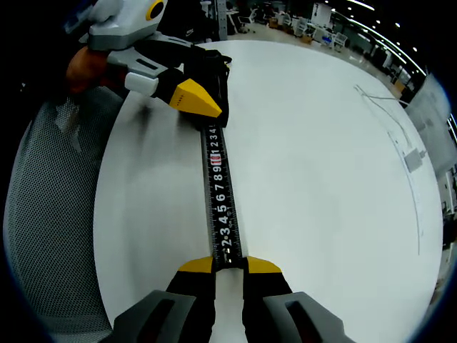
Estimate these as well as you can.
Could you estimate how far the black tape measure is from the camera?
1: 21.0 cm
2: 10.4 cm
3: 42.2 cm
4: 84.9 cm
2: 10.4 cm
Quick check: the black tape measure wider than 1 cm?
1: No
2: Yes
2: Yes
